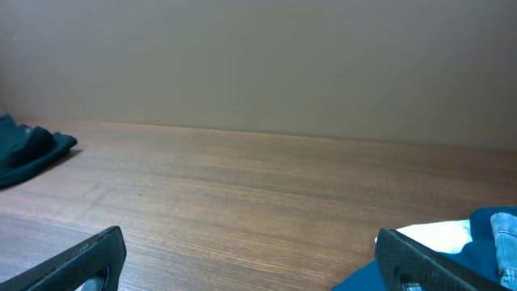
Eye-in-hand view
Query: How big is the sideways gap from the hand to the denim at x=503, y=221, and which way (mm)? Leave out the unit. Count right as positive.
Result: 282
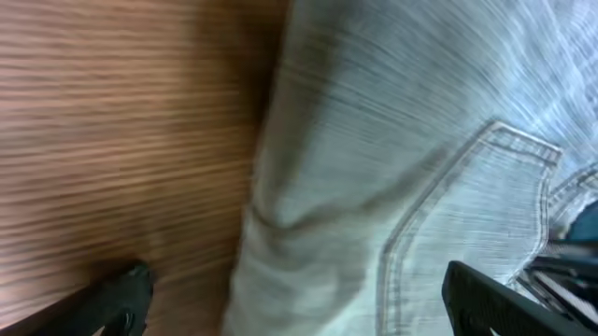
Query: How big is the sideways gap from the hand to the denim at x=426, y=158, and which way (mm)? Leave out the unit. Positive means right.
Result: 62
